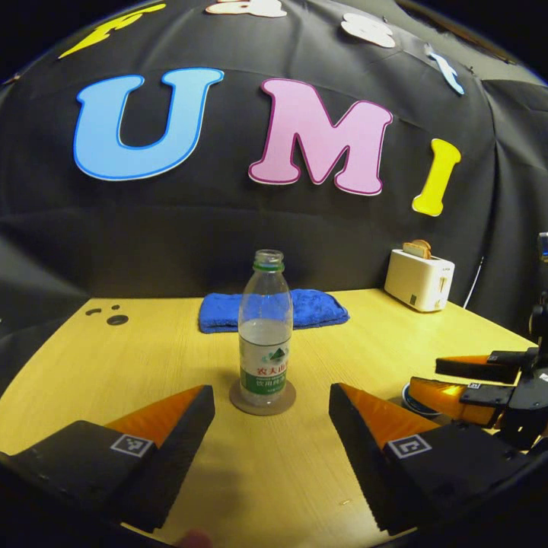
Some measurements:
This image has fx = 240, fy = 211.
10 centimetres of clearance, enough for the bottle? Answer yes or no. yes
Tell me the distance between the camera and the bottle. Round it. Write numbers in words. twenty-six centimetres
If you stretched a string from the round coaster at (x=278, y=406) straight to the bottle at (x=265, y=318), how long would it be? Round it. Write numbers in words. eighteen centimetres
